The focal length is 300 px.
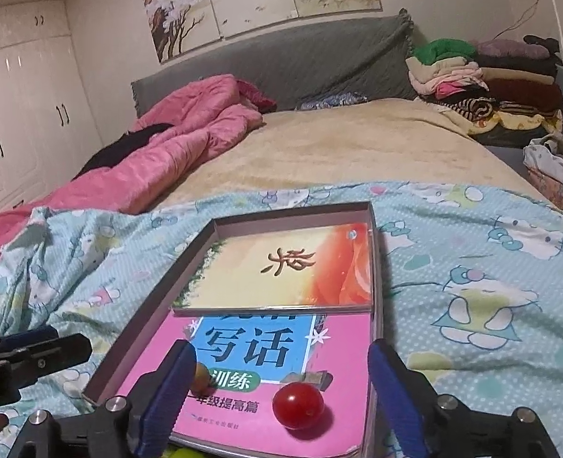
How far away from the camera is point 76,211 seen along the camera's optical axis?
500 mm

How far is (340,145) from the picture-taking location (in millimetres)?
762

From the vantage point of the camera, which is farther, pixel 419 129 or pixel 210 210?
pixel 419 129

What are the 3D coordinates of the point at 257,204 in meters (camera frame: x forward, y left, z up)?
(0.487, 0.040, 0.041)

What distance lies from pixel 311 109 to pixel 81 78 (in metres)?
2.375

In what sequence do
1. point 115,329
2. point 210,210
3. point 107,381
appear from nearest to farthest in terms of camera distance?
point 107,381
point 115,329
point 210,210

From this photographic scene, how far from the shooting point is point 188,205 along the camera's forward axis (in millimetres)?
526

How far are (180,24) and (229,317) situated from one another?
8.323 ft

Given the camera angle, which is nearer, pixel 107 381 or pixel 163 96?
pixel 107 381

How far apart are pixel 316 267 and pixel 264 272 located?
56 mm

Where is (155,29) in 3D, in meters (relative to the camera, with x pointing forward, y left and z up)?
(1.909, 1.052, 1.737)

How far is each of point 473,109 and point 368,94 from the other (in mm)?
756

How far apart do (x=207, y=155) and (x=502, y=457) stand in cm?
105.7

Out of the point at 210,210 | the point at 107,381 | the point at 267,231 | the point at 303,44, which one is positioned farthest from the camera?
the point at 303,44

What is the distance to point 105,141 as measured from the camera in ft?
8.007

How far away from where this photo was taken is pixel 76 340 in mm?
135

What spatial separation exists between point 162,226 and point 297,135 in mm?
641

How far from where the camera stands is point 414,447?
5.6cm

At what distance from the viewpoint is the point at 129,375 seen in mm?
221

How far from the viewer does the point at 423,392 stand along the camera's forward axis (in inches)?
2.74

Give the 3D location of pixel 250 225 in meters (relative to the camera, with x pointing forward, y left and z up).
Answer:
(0.401, 0.043, 0.004)

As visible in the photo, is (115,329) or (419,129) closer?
(115,329)

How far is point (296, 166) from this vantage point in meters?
0.658
